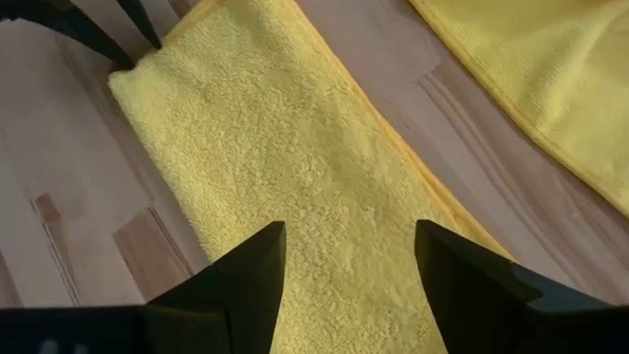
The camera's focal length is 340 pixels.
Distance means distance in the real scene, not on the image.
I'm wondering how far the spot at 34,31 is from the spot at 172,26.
13.4 cm.
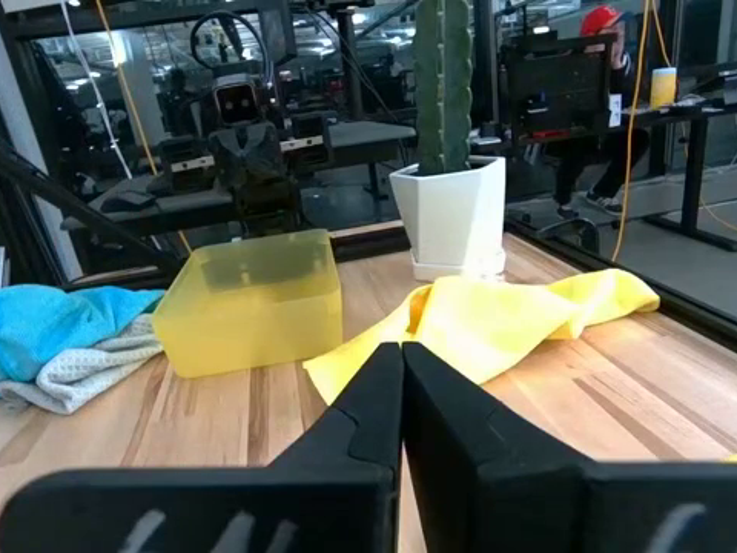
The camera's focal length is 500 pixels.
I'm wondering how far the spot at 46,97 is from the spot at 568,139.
342.4 cm.
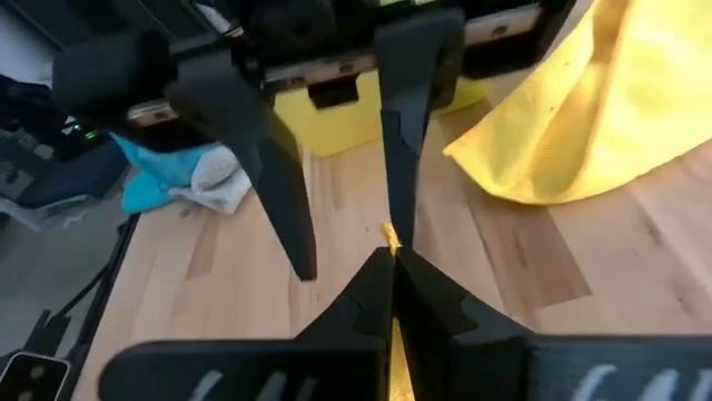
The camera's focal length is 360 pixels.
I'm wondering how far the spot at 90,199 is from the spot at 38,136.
120.6 cm.
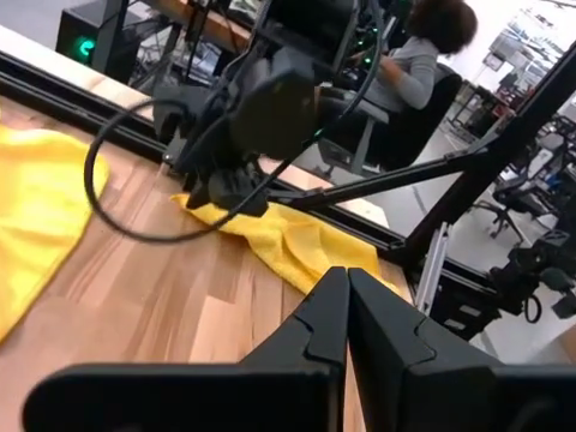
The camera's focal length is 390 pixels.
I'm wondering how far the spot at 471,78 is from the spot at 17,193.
481.3 cm.
